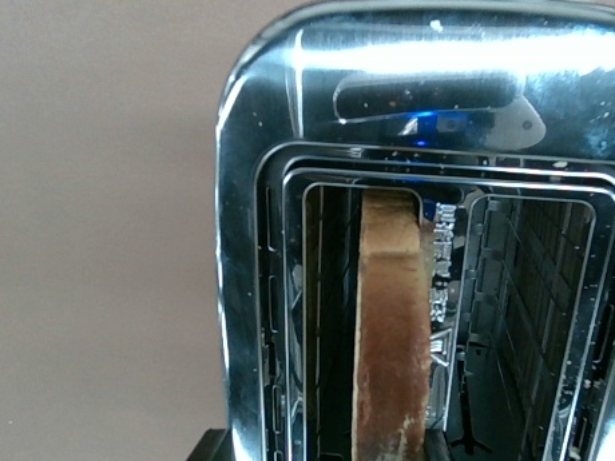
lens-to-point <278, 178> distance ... 16.4 cm
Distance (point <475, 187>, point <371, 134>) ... 3.5 cm
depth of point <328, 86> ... 15.0 cm
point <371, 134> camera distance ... 15.1 cm
